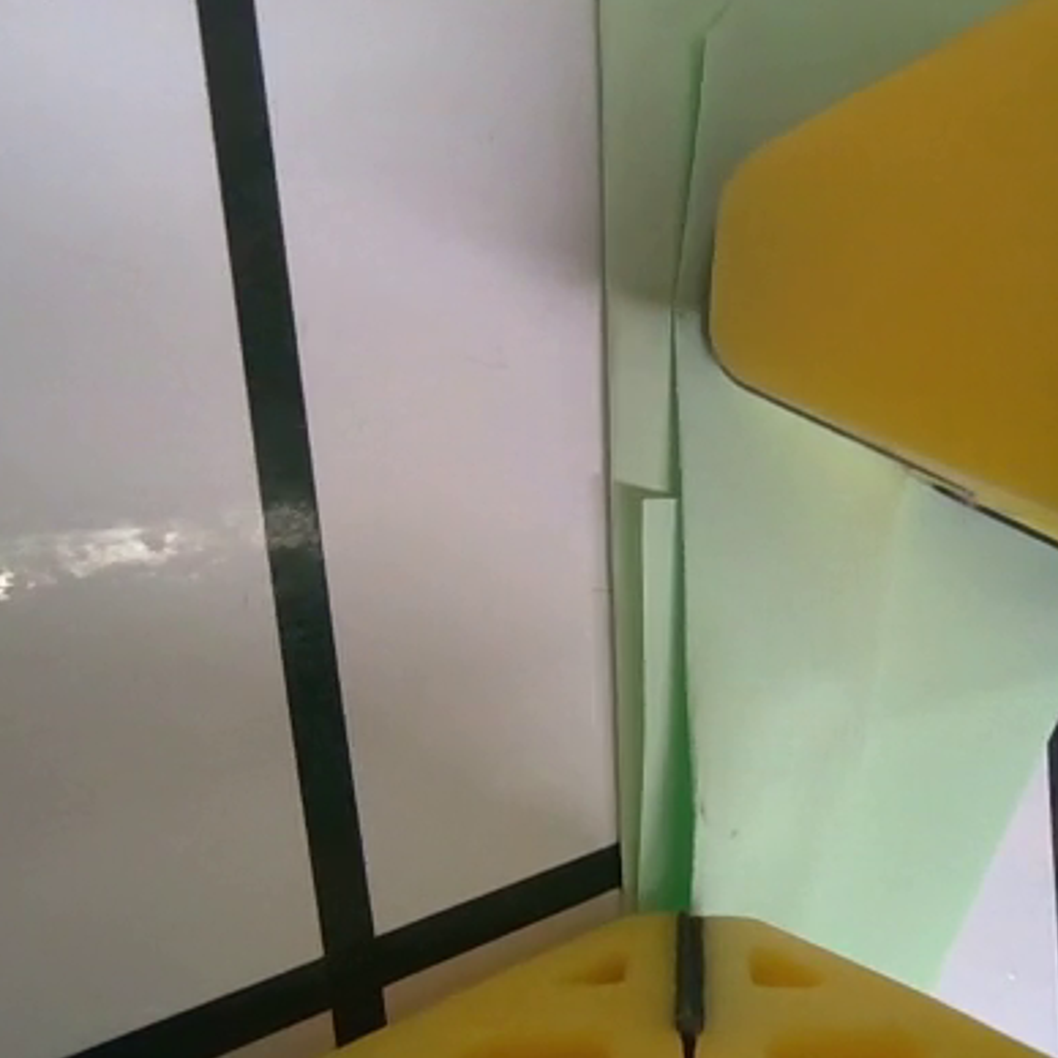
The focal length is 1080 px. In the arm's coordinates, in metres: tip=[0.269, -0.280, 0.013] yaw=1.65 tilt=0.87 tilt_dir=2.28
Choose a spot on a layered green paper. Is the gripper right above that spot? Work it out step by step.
Layered green paper: at (871, 683)
Spot straight below the gripper: (651, 957)
Error right in the picture: about 0.032 m
Error up in the picture: about 0.024 m
Picture right, in the arm's axes = (cos(yaw), sin(yaw)) = (cos(1.65), sin(1.65)) = (-0.079, 0.997)
Picture up, in the arm's axes = (-sin(yaw), cos(yaw)) = (-0.997, -0.079)
Move = error right * picture right + error up * picture up = 0.032 * (-0.079, 0.997) + 0.024 * (-0.997, -0.079) = (-0.026, 0.030) m
Goal = tip + move = (0.269, -0.280) + (-0.026, 0.030) = (0.243, -0.250) m
Length of the move = sqrt((-0.026)^2 + 0.030^2) = 0.040 m
Lined up (within 0.02 m)? 0.040 >= 0.02, so no
